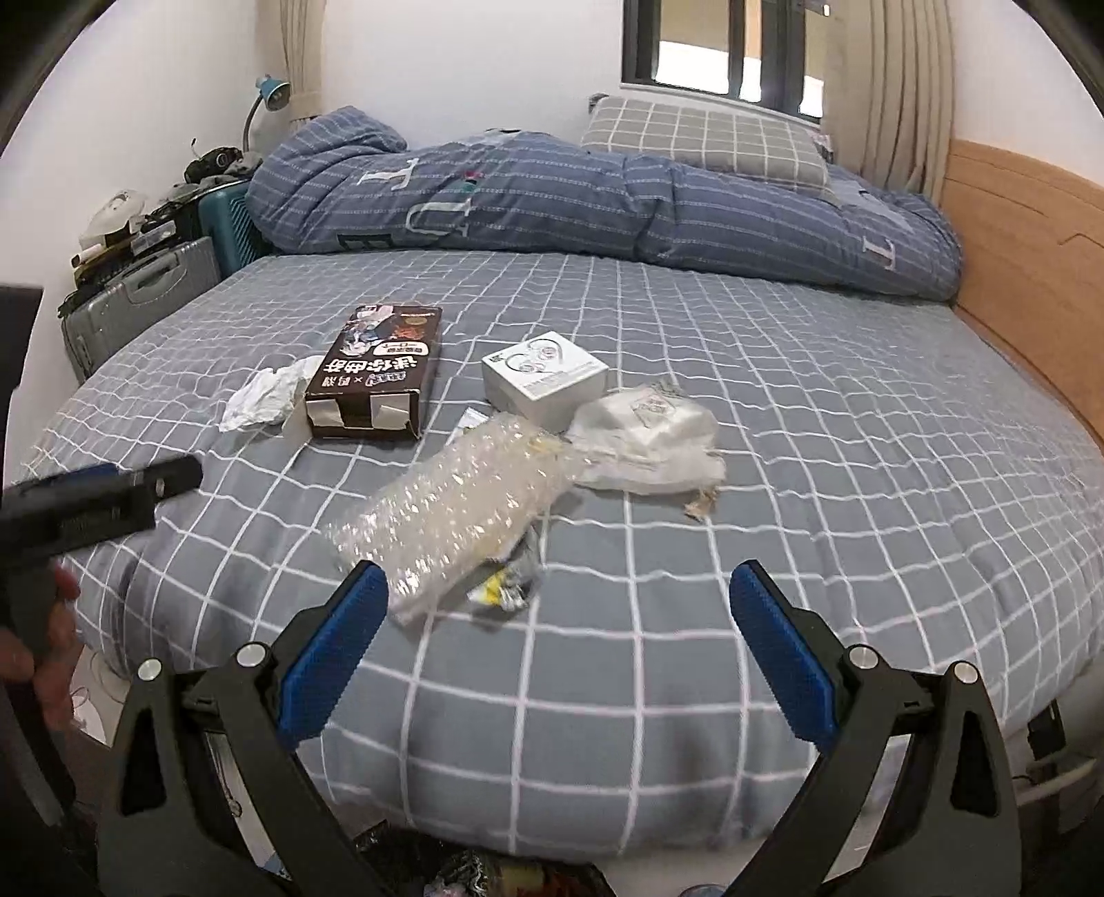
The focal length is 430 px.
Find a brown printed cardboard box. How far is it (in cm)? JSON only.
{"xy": [380, 377], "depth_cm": 28.6}
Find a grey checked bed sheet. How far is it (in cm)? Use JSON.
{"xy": [760, 484], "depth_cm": 27.2}
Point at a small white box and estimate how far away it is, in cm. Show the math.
Pixel: (546, 377)
Endpoints: (488, 355), (596, 400)
Span in the image = sqrt((596 - 488)^2 + (400 - 355)^2) = 117 px
Actual span: about 8.9 cm
Distance = focal length * actual span / span in the image = 430 * 8.9 / 117 = 32.7 cm
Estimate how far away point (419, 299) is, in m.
0.56
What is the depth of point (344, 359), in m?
0.30
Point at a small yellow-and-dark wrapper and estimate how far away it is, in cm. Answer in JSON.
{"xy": [508, 587], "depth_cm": 18.6}
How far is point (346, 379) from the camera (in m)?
0.28
